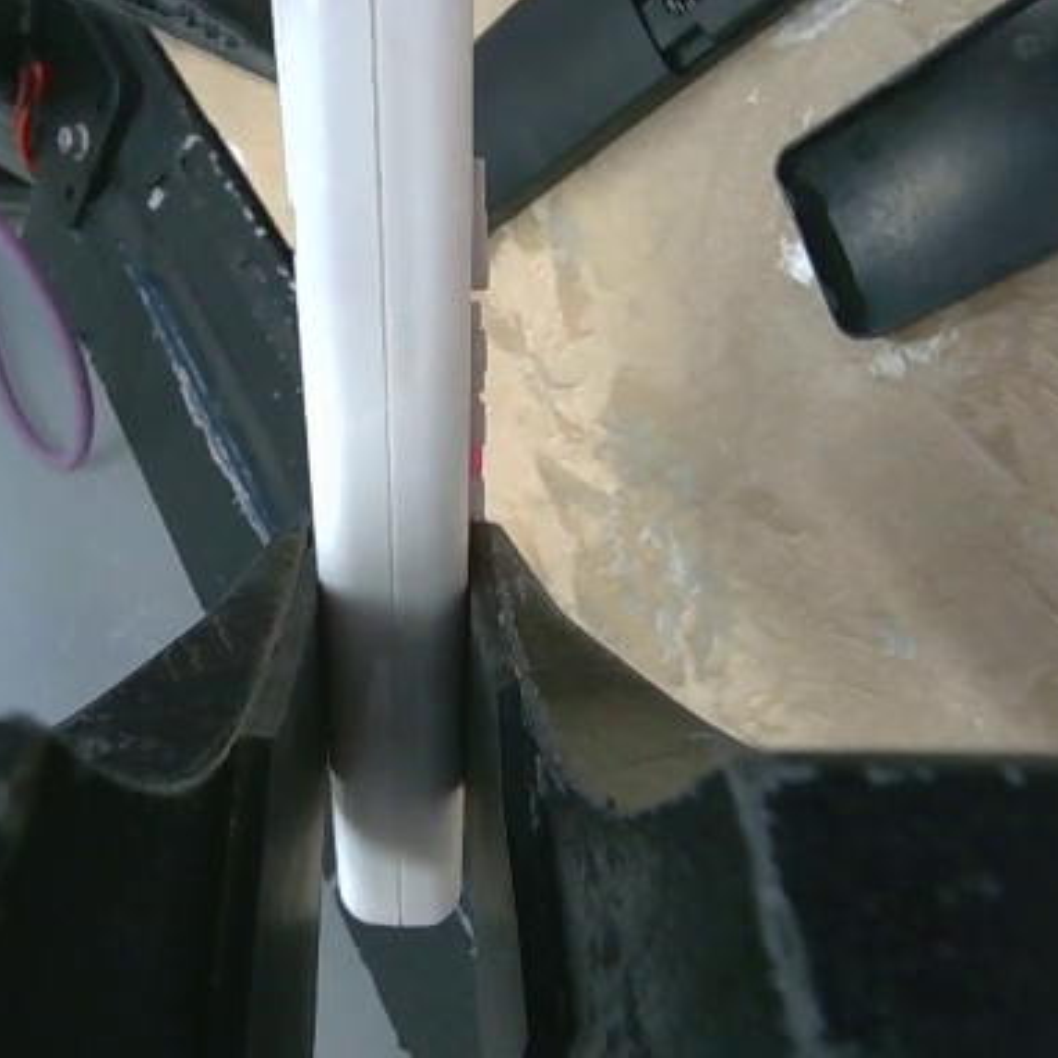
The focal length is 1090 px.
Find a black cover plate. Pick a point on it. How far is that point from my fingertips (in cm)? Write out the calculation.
Where the fingertips would meet: pixel (396, 541), depth ≈ 14.9 cm
Black cover plate: pixel (1034, 131), depth ≈ 16.5 cm
Ahead = object depth - fingertip depth = 16.5 - 14.9 = 1.6 cm
Right of the fingertips ≈ 9.7 cm
Down from the fingertips ≈ -6.1 cm
Straight-line distance = sqrt(ahead^2 + right^2 + down^2) = sqrt(1.6^2 + 9.7^2 + (-6.1)^2) = 11.6 cm
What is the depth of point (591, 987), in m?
0.052
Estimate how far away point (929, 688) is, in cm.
18.7
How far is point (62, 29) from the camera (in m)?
0.416
